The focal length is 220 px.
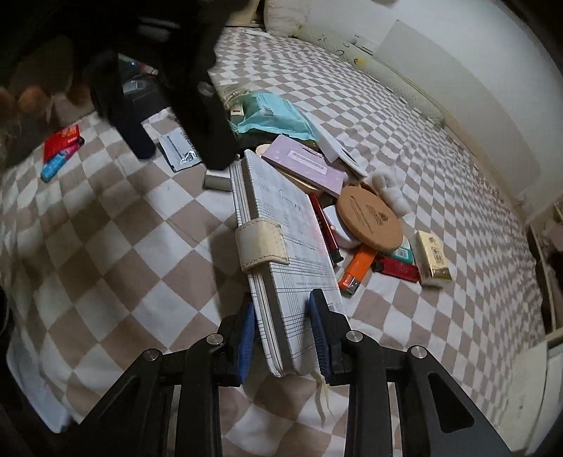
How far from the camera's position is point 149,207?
0.198 meters

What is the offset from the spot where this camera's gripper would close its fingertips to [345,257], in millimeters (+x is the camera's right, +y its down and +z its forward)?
(67, -19, 104)

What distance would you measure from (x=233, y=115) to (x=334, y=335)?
0.947 ft

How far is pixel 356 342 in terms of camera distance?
0.073m

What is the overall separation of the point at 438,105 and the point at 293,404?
1292 millimetres

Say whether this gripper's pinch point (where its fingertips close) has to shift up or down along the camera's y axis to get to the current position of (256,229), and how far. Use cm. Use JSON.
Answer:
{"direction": "up", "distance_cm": 4.3}

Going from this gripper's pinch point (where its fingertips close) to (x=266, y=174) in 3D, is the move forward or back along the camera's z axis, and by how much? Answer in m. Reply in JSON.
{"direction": "forward", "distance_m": 0.026}

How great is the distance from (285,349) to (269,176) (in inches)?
4.68

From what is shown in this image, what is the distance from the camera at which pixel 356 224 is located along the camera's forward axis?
0.225 metres

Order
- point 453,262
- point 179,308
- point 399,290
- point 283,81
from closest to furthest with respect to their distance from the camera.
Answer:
point 179,308 → point 399,290 → point 453,262 → point 283,81

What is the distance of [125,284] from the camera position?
15.5cm

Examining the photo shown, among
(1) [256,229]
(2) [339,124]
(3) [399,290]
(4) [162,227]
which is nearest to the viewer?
(1) [256,229]

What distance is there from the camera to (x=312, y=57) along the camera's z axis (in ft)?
2.242

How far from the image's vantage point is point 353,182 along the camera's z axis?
270mm

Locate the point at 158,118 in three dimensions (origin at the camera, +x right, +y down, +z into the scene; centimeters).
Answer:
(-20.4, -20.1, 26.8)

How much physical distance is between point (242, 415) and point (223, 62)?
728mm

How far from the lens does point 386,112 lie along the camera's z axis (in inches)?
22.90

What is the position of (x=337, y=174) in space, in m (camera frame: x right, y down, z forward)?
(0.067, -0.083, 0.254)

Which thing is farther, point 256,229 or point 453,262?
point 453,262

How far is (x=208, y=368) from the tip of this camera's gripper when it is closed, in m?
0.073

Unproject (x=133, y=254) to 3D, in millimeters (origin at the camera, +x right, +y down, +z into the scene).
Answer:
(-142, 12, 171)

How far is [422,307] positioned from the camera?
25.0cm

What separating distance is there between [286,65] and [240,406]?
813mm

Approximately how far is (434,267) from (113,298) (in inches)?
15.03

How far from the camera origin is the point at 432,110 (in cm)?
72.0

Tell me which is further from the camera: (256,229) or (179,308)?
(179,308)
